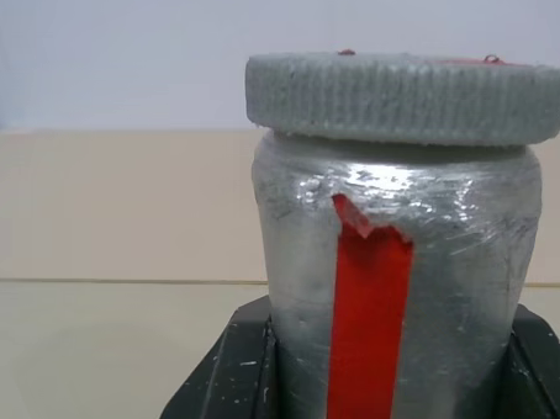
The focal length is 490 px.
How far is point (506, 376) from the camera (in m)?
0.074
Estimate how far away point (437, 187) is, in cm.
6.0
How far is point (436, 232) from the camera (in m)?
0.060
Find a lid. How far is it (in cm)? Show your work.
Pixel: (345, 95)
Edges: (404, 142), (408, 55)
Apparent size = √((408 - 404)² + (142 - 55)²) = 87 px
Physical size ≈ 1.0 cm
Depth = focal length · physical size / apparent size = 490 · 1.0 / 87 = 5.6 cm
